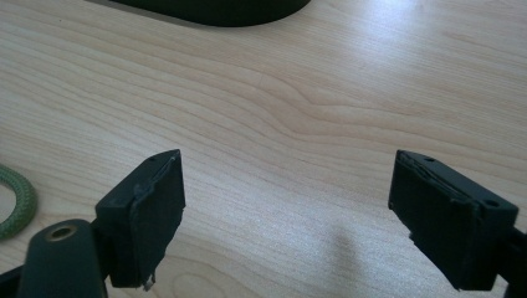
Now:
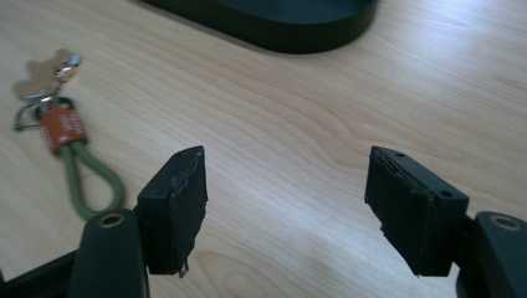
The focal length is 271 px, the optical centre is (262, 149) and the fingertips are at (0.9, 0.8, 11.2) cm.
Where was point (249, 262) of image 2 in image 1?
[201, 259]
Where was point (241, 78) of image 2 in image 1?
[178, 56]
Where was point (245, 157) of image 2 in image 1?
[188, 138]
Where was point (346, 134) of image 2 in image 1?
[301, 102]
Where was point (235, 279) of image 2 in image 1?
[186, 283]
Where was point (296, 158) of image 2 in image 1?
[248, 132]
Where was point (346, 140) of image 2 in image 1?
[302, 108]
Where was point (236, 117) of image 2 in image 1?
[175, 96]
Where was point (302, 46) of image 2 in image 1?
[245, 18]
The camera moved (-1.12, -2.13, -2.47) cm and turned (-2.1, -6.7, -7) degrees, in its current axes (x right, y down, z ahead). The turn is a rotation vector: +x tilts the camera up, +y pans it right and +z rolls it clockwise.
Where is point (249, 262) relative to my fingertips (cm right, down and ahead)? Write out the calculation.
Same point in image 1: (201, 259)
Lens distortion: small
Corrected for the turn = (201, 259) rotated by (2.1, 6.7, 7) degrees = (222, 239)
Disparity in x = 222 - 249 = -27 px
Pixels from centre = 222 - 262 = -40 px
Depth = (focal length · move right - pixels from centre · move ahead) / disparity = (271 · (-1.12) - (-40) · (-2.47)) / (-27) = (-303.52 - 98.8) / (-27) = -402.32 / (-27) = 14.9 cm
Right of the camera = (x - centre x) · depth / focal length = (249 - 262) · 14.9 / 271 = -0.7 cm
Down from the camera = (y - centre y) · depth / focal length = (262 - 149) · 14.9 / 271 = 6.2 cm
Offset = (right, down, depth) - fingertips = (-0.7, 6.2, 14.9) - (0.9, 0.8, 11.2) = (-1.6, 5.4, 3.7) cm
Is that point where the fingertips would close? no
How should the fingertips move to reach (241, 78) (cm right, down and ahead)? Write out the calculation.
Same point in image 1: (178, 56)
Lens distortion: small
Corrected for the turn = (178, 56) rotated by (2.1, 6.7, 7) degrees = (223, 40)
Disparity in y = 40 - 78 = -38 px
Pixels from centre = 40 - 149 = -109 px
Depth = (focal length · move down - pixels from centre · move ahead) / disparity = (271 · (-2.13) - (-109) · (-2.47)) / (-38) = (-577.23 - 269.23) / (-38) = -846.46 / (-38) = 22.3 cm
Right of the camera = (x - centre x) · depth / focal length = (241 - 262) · 22.3 / 271 = -1.7 cm
Down from the camera = (y - centre y) · depth / focal length = (78 - 149) · 22.3 / 271 = -5.8 cm
Offset = (right, down, depth) - fingertips = (-1.7, -5.8, 22.3) - (0.9, 0.8, 11.2) = (-2.6, -6.6, 11.1) cm
Is that point where the fingertips would close? no
